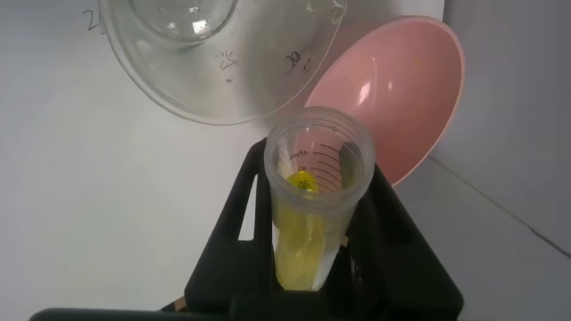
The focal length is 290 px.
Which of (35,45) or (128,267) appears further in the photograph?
(128,267)

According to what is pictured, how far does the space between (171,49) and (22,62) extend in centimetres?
8.0

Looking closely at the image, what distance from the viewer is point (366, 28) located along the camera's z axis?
0.171m

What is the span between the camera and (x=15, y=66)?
0.524ft

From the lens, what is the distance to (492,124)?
0.940 ft

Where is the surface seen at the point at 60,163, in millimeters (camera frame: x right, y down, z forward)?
(-155, 0, 199)

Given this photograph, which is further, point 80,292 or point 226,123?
point 80,292

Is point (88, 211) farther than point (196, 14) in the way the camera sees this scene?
Yes

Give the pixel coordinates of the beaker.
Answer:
(223,61)

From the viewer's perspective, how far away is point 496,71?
256mm

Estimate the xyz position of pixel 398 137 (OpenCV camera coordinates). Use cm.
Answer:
(10.7, -2.4, 27.0)

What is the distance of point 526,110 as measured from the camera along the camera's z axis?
9.80 inches

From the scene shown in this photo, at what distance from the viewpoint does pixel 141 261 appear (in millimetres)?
286

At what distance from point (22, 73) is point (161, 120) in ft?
0.259

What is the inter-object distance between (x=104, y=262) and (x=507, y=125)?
400 mm

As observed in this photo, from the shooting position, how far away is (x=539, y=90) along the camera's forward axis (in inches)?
9.13

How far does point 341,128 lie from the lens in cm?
11.0

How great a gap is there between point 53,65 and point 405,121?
266mm
